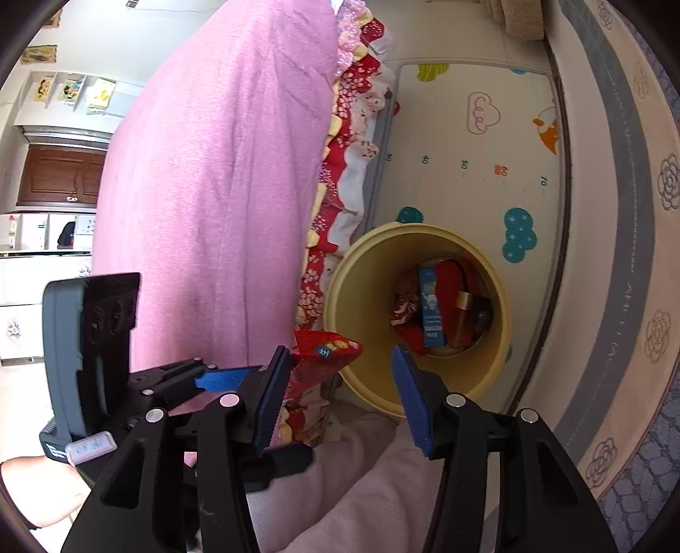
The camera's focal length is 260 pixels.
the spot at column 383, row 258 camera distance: 0.469 meters.
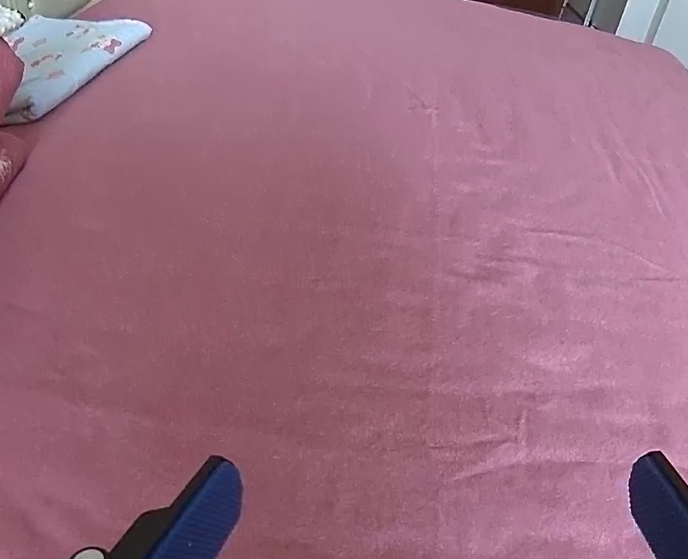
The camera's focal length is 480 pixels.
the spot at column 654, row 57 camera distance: 1.225 meters.
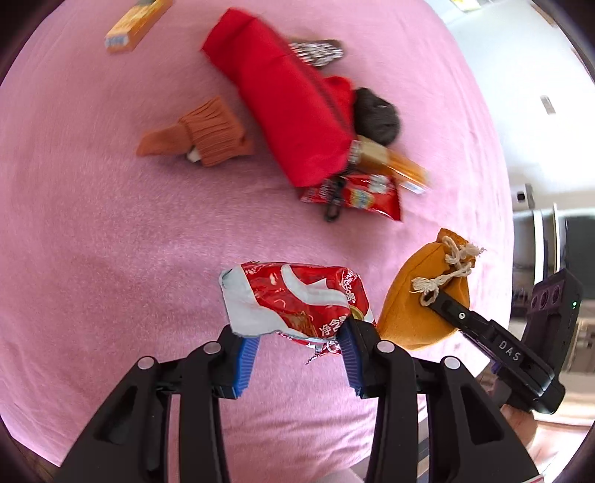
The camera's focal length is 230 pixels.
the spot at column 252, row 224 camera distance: 0.176 meters.
